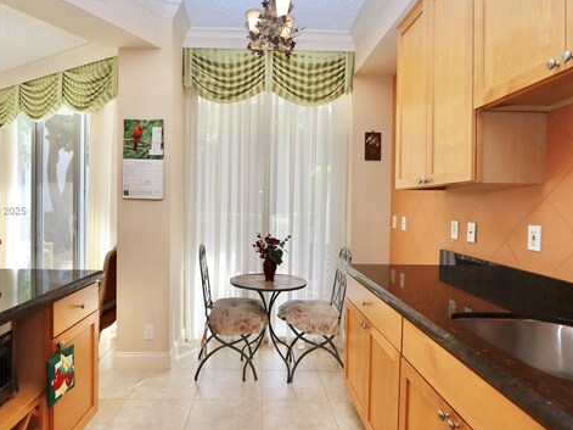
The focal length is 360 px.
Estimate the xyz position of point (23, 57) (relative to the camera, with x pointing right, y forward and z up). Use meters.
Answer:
(-2.70, 3.52, 1.61)

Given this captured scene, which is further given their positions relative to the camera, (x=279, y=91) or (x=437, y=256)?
(x=279, y=91)

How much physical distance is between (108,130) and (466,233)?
3.21m

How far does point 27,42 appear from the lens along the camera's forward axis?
10.5 ft

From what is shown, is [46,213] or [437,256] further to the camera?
[46,213]

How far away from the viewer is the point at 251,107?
3.35 meters

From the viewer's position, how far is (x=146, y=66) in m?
2.80

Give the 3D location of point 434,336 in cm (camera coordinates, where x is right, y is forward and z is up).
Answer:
(47, 122, -39)

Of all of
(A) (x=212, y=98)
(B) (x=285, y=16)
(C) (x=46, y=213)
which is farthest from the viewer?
(C) (x=46, y=213)

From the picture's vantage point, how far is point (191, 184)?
3292mm

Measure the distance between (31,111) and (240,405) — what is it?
3.60 meters

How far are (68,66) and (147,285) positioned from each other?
2422mm

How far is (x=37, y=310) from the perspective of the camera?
144 centimetres

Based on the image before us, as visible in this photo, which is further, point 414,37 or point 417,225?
point 417,225

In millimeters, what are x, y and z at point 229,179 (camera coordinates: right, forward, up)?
(-541, 3353, 330)

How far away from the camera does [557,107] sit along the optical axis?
1.64 metres

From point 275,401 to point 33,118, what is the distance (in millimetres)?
3666

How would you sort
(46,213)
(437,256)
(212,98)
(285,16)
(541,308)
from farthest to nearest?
(46,213) > (212,98) > (437,256) > (285,16) > (541,308)

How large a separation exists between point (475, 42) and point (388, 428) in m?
1.73

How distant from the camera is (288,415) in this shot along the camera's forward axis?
232 centimetres

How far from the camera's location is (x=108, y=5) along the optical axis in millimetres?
2374

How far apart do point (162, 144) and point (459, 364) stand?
2472 millimetres

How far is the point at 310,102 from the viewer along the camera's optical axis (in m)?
3.31
